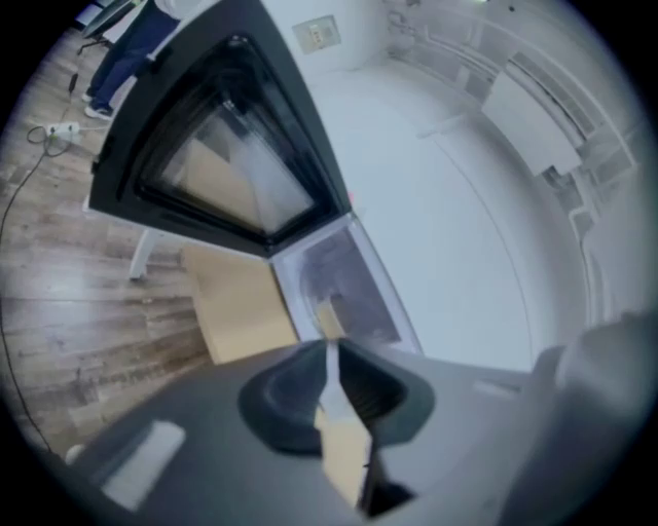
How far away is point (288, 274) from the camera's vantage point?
1.177 feet

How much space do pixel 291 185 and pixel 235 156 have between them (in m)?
0.09

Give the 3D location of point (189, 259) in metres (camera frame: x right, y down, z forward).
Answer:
(-0.209, -0.004, 0.183)

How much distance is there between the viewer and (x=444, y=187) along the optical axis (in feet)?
3.31

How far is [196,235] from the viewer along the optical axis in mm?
187

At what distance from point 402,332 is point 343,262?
0.19 metres

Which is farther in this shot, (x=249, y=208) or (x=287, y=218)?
(x=287, y=218)

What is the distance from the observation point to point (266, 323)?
281 millimetres

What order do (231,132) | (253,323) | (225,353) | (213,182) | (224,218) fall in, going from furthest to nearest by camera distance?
(253,323)
(224,218)
(225,353)
(213,182)
(231,132)

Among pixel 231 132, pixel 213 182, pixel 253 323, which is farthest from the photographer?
pixel 253 323

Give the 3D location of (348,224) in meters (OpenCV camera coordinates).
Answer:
(0.038, -0.084, 0.334)

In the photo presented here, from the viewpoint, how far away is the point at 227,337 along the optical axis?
0.624ft

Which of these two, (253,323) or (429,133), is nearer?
(253,323)

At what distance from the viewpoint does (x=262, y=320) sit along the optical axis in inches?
10.83

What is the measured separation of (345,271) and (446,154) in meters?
1.56

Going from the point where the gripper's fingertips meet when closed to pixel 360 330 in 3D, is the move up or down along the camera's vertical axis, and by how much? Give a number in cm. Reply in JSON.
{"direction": "down", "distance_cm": 10.0}

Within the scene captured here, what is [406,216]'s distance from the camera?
1.05 m

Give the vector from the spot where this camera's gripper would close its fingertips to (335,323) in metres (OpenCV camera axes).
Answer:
(0.004, 0.090, 0.240)

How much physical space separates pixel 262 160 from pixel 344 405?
434 mm

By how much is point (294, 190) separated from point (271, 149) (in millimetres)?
81

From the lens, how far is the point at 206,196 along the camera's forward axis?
0.504 feet

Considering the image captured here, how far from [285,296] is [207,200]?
0.837ft

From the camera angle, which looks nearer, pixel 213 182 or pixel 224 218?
pixel 213 182

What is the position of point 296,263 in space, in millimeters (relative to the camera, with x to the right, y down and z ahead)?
(-85, 3, 384)

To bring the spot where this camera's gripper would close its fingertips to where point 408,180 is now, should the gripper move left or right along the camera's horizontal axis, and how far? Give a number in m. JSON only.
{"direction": "right", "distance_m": 0.613}

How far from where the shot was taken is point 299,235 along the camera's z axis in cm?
33.3

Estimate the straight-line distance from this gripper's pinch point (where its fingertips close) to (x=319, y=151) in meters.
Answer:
0.19
